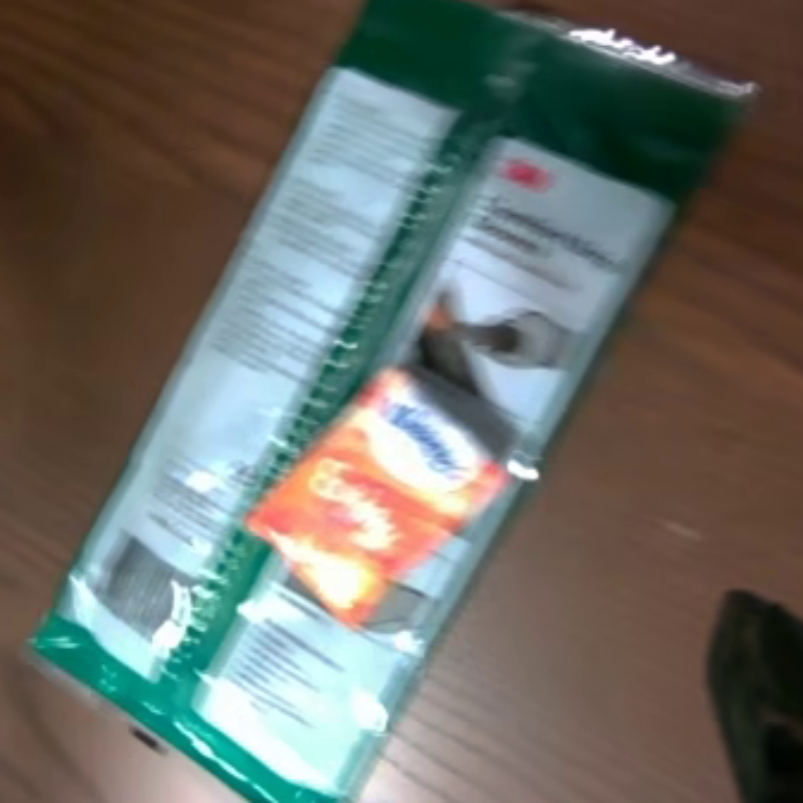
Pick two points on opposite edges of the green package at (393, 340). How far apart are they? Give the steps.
Physical span ~ 30.3 cm
Edge pixels: (167, 743), (570, 26)
Apparent span = sqrt((570 - 167)**2 + (743 - 26)**2) = 822 px
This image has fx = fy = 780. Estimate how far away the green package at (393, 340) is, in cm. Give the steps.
Distance = focal length * physical span / apparent span = 780 * 30.3 / 822 = 28.8 cm
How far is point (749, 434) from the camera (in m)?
0.260
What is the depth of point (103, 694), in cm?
30.4
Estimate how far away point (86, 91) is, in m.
0.326
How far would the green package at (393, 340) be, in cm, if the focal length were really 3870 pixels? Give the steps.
Distance = focal length * physical span / apparent span = 3870 * 30.3 / 822 = 142.7 cm
